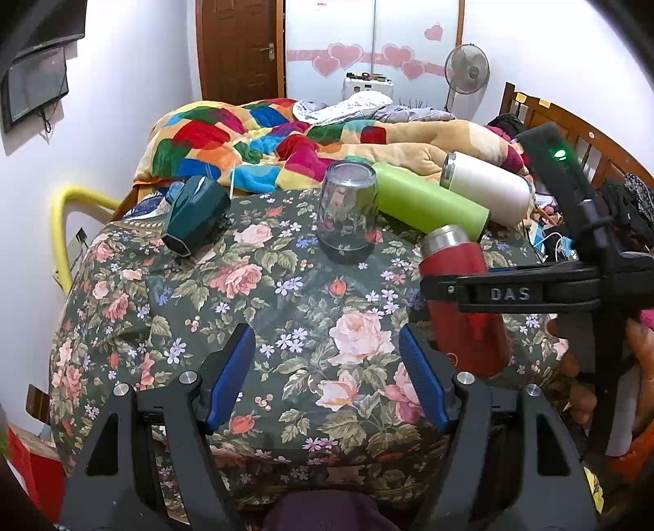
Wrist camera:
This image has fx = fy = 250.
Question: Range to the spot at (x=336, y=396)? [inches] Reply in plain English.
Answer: From the lens, the spot at (x=336, y=396) is about 7.2 inches away.

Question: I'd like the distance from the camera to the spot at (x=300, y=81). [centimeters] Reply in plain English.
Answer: From the lens, the spot at (x=300, y=81) is about 167.0 centimeters away.

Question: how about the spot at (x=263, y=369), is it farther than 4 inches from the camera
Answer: Yep

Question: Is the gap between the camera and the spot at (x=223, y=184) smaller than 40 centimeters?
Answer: Nope

